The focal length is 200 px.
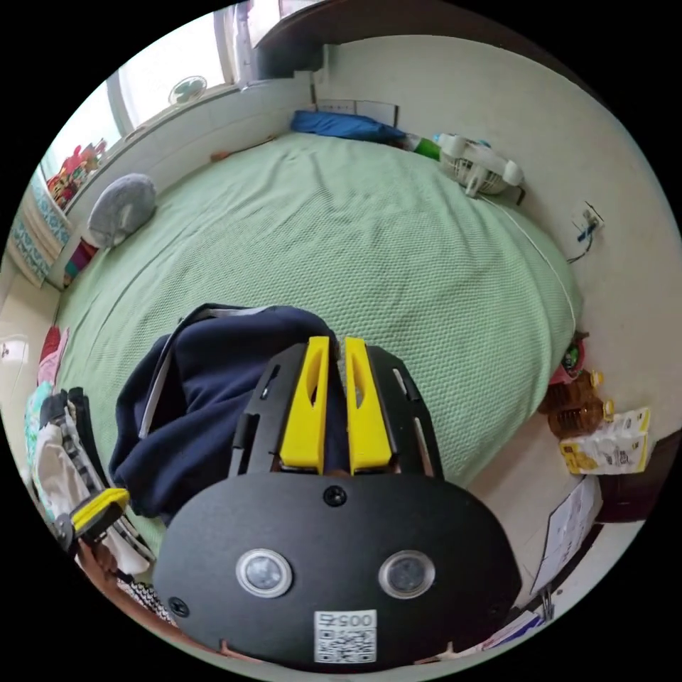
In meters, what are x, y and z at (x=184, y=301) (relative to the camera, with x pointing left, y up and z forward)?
(0.298, 0.080, 0.296)

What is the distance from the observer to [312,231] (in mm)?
332

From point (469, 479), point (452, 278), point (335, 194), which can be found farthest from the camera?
point (335, 194)

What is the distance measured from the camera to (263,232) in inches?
13.38

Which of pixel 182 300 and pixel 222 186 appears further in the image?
pixel 222 186

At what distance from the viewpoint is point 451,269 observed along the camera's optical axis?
0.981 feet

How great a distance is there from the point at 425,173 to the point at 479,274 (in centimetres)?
40.9

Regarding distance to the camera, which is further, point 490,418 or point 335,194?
point 335,194

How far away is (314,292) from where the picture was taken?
0.281 meters

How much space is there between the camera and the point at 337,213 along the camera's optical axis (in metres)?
0.355

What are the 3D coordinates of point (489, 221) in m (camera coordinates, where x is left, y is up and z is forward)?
(-0.357, 0.302, 0.354)

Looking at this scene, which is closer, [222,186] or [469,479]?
[469,479]

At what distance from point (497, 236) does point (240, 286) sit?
54.7cm

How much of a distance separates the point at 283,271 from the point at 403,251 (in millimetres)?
205

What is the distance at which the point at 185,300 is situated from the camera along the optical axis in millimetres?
297

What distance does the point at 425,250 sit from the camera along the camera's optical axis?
0.315 metres

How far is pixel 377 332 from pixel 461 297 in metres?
0.159

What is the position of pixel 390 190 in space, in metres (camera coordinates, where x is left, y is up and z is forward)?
(-0.115, 0.381, 0.397)

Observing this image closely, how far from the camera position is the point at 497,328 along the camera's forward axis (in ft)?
0.865

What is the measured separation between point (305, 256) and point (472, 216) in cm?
40.8

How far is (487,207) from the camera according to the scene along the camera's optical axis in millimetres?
381

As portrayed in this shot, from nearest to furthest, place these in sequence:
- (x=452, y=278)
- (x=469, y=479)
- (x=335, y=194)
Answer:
(x=469, y=479), (x=452, y=278), (x=335, y=194)

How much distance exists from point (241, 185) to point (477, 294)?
0.698 m
